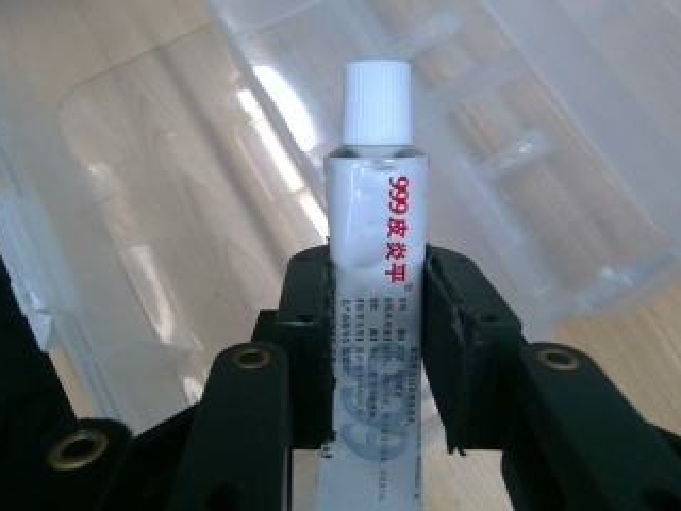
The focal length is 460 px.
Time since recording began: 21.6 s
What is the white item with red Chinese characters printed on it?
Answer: It is a tube of ointment or cream with a screw cap.
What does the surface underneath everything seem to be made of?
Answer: Light wood or wood-look material
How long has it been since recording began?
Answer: It has been 21.6 s since recording began.
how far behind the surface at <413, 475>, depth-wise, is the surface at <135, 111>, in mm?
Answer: 229 mm more distance.
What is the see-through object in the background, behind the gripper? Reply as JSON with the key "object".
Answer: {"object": "clear plastic container"}
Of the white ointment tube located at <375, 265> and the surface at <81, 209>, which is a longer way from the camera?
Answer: The surface at <81, 209>, it's more distant.
